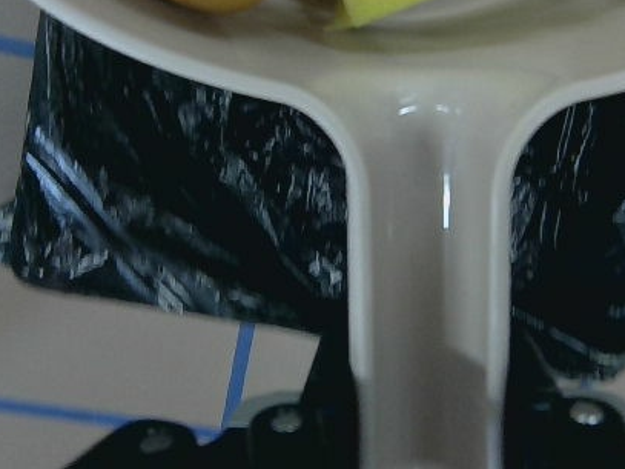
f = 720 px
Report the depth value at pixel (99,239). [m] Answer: 0.36 m
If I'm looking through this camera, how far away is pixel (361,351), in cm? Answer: 13 cm
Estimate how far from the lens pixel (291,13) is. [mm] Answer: 180 mm
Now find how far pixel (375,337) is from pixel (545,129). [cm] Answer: 24 cm
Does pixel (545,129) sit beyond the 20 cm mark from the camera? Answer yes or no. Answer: yes
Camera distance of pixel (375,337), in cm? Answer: 13 cm
